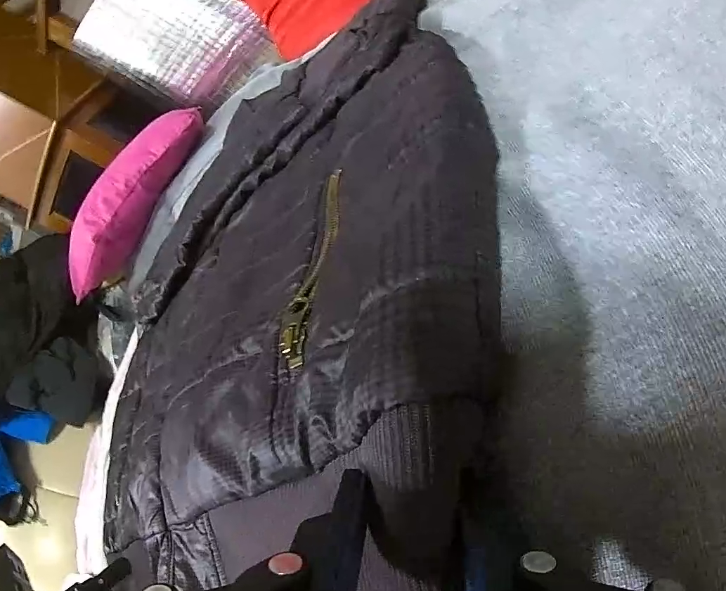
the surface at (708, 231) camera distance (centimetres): 9.0
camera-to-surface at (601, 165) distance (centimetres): 12.6
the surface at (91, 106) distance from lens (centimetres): 92.2
